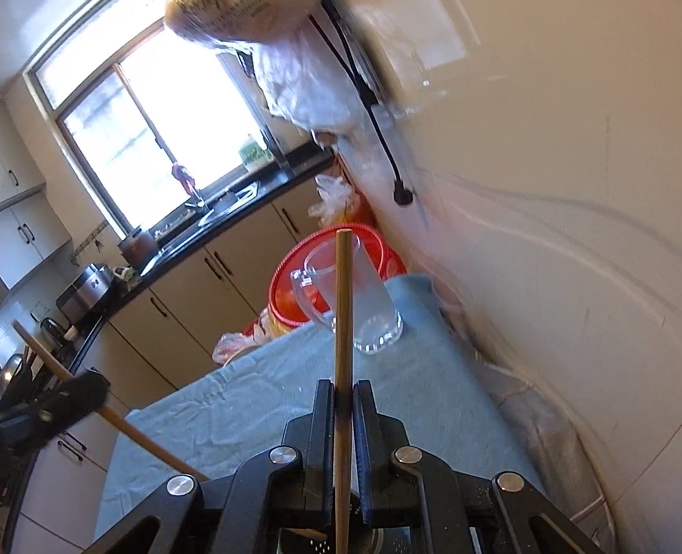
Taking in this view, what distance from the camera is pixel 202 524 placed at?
0.183 ft

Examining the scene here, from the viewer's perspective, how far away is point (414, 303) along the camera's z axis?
1.634ft

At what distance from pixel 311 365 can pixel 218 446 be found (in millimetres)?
195

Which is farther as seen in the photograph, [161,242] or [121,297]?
[161,242]

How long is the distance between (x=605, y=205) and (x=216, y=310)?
1614 millimetres

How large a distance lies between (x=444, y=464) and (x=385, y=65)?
17.86 inches

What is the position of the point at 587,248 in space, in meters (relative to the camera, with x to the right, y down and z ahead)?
(0.198, -0.027, 0.212)

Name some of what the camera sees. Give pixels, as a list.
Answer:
- spoon handle (139, 435)
- light wooden chopstick (343, 319)

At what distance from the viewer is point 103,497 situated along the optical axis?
16.45 inches

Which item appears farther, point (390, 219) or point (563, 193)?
point (390, 219)

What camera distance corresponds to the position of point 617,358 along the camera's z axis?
21.6 centimetres

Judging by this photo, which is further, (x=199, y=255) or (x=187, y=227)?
(x=187, y=227)

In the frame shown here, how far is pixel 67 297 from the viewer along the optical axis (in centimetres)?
131.3

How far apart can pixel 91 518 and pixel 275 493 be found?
4.515 ft

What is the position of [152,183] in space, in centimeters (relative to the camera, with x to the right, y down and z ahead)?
(-118.8, -61.7, 180.8)

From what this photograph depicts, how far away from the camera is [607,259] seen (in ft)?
0.63

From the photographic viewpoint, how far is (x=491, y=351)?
0.62 meters

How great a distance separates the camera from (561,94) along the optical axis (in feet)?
0.51
